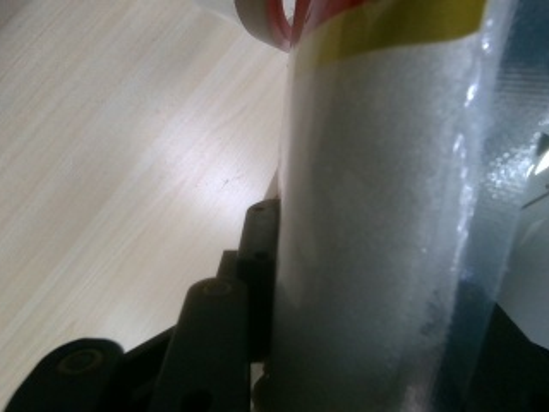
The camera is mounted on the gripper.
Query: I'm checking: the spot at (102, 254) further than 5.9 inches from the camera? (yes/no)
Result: Yes.
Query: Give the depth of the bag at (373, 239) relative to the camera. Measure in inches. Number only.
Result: 2.4
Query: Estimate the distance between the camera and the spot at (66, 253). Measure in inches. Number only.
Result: 10.2
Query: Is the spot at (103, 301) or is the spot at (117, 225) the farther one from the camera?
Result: spot at (103, 301)
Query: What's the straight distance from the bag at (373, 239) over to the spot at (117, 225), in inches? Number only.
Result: 10.5
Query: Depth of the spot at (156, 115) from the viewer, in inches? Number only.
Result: 10.0
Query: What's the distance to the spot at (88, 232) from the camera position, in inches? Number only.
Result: 10.5
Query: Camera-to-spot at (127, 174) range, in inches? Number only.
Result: 10.4
